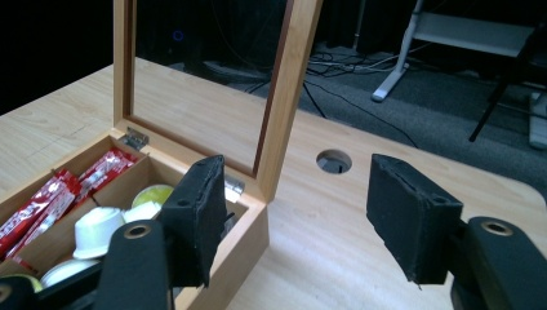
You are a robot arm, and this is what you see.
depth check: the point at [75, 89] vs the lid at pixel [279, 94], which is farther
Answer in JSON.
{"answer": "point at [75, 89]"}

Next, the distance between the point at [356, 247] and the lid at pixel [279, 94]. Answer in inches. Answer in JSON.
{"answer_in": 7.4}

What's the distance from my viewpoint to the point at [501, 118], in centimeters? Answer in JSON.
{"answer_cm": 149.1}

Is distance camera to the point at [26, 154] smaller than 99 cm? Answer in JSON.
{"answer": true}

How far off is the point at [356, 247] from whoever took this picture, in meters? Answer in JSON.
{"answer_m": 0.305}

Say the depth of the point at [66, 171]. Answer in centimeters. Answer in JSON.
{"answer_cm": 29.7}

